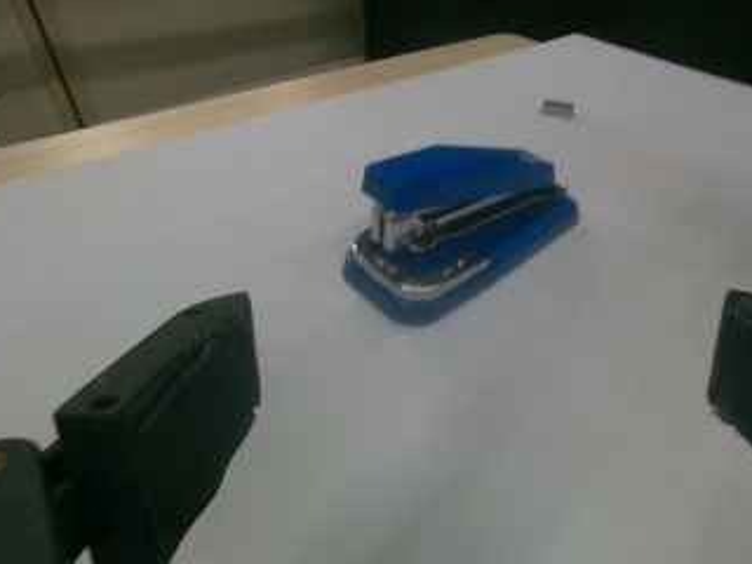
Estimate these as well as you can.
1. Tell me the width of the stapler at (473, 205) in the real world. (Unit: cm)
7.0
2. Check the length of the stapler at (473, 205). (Unit: cm)
11.2
